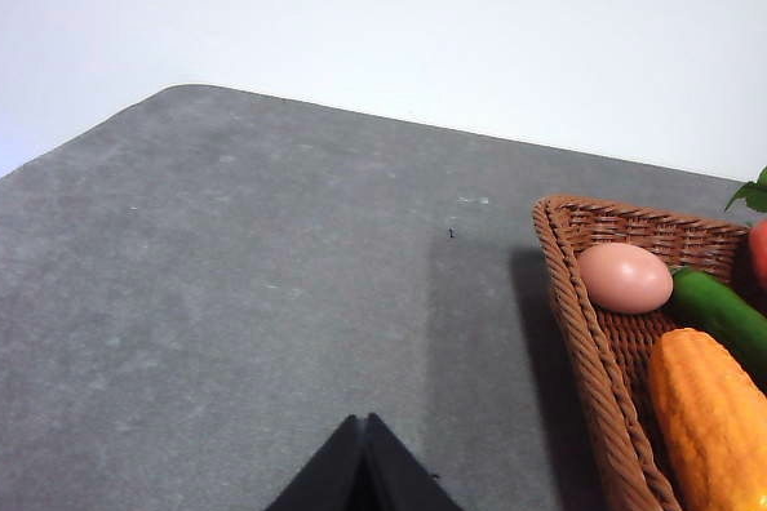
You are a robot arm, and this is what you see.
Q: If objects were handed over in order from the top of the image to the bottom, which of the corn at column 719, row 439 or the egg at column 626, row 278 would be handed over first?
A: The egg.
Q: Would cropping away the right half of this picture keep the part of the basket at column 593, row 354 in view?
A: No.
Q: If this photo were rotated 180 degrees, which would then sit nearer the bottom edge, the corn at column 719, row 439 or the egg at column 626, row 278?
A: The egg.
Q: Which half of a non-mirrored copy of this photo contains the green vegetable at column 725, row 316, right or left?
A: Right.
